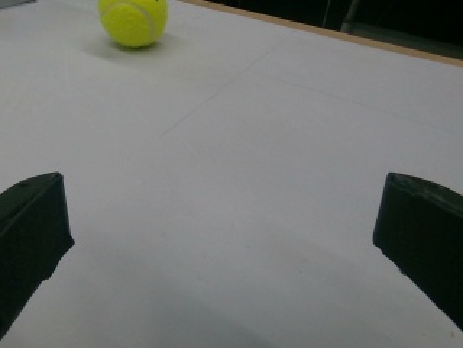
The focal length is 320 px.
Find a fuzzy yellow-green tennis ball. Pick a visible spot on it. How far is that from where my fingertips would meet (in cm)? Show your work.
Where the fingertips would meet: pixel (219, 192), depth ~ 11.2 cm
Fuzzy yellow-green tennis ball: pixel (135, 18), depth ~ 28.2 cm
Ahead = object depth - fingertip depth = 28.2 - 11.2 = 17.0 cm
Right of the fingertips ~ -6.2 cm
Down from the fingertips ~ -14.7 cm
Distance = sqrt(ahead**2 + right**2 + down**2) = sqrt(17.0**2 + (-6.2)**2 + (-14.7)**2) = 23.3 cm
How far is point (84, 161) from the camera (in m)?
0.19
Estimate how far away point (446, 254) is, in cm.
7.1
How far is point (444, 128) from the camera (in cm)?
24.3
